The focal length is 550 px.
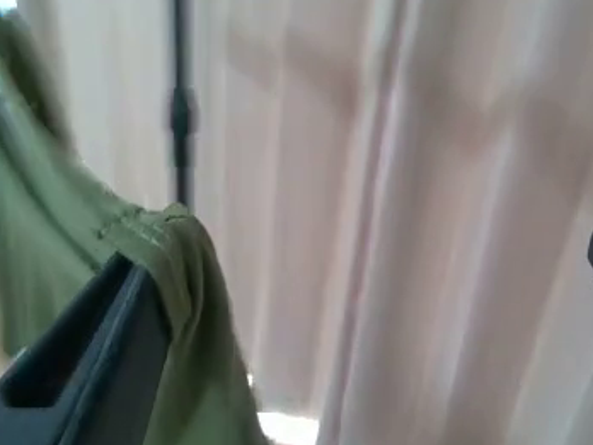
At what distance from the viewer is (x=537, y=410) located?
0.743 m

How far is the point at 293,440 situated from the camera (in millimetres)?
1102

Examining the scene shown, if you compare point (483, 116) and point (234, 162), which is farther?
point (234, 162)

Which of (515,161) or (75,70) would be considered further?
(75,70)

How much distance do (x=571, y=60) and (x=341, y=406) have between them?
2.391 feet

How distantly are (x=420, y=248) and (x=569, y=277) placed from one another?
0.674 feet

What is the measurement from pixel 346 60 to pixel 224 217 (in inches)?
16.26

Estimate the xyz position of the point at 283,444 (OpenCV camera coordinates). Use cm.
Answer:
(-2.4, 46.0, 113.0)

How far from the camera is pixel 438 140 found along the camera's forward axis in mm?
695

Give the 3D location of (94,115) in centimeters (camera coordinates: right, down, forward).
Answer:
(-42.0, -22.5, 123.7)

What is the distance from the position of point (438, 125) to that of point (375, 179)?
0.144 meters

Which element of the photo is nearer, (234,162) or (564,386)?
(564,386)

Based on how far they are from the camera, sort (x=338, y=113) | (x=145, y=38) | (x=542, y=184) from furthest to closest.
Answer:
(x=145, y=38), (x=338, y=113), (x=542, y=184)

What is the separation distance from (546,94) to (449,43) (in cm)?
12.9

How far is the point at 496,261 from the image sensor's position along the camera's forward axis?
702mm

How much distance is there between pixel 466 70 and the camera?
64.9 cm

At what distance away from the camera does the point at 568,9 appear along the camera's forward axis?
553mm

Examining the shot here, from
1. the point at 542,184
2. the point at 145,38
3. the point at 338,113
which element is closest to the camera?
the point at 542,184

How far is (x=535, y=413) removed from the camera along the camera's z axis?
74.8 centimetres

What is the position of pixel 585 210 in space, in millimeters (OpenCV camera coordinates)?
(330, -14, 600)

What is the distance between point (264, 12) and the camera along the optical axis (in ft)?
2.789

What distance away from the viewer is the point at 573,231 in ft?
2.018

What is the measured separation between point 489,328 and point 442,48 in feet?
1.227
